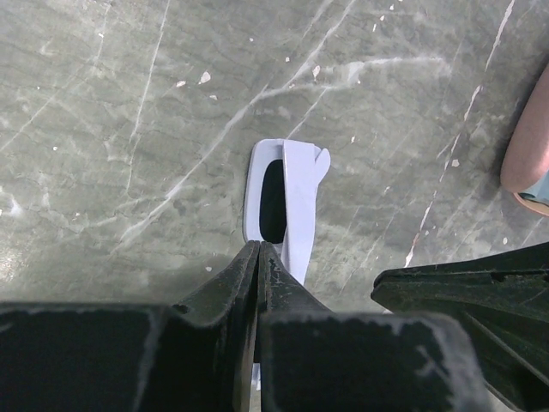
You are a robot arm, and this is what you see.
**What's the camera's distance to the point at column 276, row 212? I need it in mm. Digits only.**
191

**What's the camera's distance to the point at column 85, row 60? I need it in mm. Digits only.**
147

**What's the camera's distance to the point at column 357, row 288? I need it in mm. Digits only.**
243

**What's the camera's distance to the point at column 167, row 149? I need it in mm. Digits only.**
169

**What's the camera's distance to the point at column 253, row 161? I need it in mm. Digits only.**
188

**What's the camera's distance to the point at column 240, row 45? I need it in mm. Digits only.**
176

